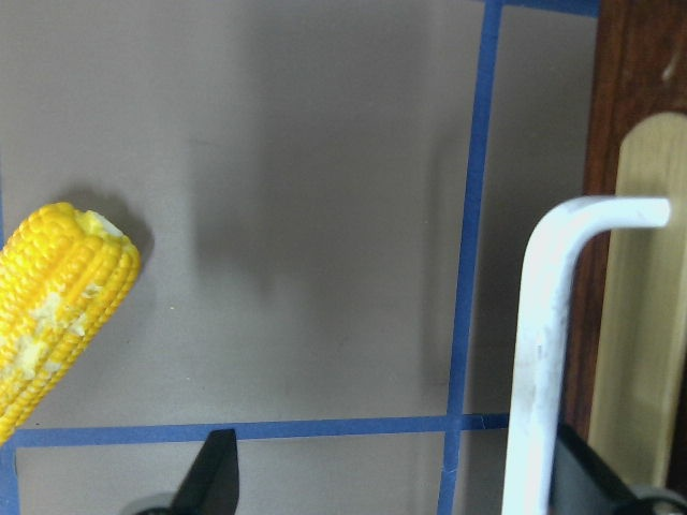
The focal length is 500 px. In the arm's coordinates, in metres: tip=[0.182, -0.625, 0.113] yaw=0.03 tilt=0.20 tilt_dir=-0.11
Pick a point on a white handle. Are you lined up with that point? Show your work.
White handle: pixel (559, 236)
Going straight down, the gripper lands at: (329, 334)
Error right in the picture ≈ 0.039 m
Error up in the picture ≈ 0.066 m
Picture right, in the arm's axes = (cos(yaw), sin(yaw)) = (cos(0.03), sin(0.03)) = (1.000, 0.030)
Picture up, in the arm's axes = (-sin(yaw), cos(yaw)) = (-0.030, 1.000)
Move = error right × picture right + error up × picture up = 0.039 × (1.000, 0.030) + 0.066 × (-0.030, 1.000) = (0.037, 0.067) m
New position = tip + move = (0.182, -0.625) + (0.037, 0.067) = (0.219, -0.558) m
Distance to move = √(0.037² + 0.067²) = 0.077 m
Lined up (within 0.02 m)? 0.077 ≥ 0.02, so no
